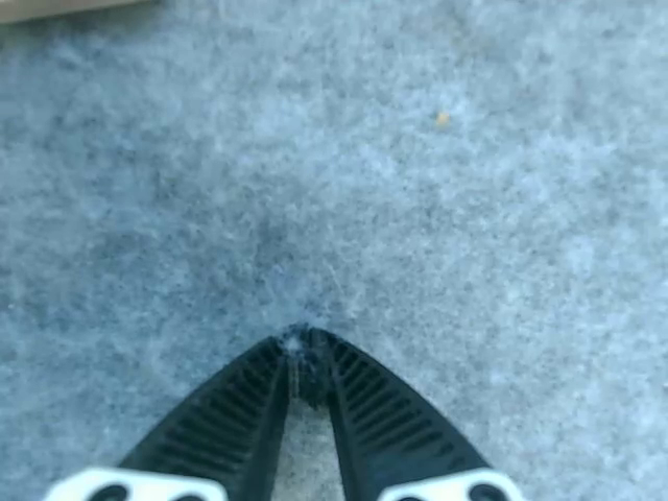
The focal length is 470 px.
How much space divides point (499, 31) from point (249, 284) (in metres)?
0.085

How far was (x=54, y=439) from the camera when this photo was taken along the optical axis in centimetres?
12.4

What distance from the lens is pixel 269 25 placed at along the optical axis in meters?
0.109

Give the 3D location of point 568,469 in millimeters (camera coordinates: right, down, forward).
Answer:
(57, 56, 121)

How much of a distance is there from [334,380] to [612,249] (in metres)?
0.074

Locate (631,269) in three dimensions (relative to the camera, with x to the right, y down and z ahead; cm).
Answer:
(7.0, 0.5, 11.5)

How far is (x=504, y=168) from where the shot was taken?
0.113 metres

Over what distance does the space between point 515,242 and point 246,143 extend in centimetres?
6.9

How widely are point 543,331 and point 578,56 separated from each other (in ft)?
0.218

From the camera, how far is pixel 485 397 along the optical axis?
0.119 metres

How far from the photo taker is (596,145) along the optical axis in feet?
0.371

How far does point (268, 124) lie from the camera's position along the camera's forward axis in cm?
11.3

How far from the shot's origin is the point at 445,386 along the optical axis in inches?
4.70

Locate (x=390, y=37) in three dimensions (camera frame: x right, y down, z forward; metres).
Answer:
(0.011, -0.050, 0.110)

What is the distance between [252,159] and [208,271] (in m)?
0.030

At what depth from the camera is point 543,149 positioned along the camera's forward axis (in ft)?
0.371

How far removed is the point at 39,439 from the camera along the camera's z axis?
123 mm

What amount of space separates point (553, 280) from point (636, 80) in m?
0.051
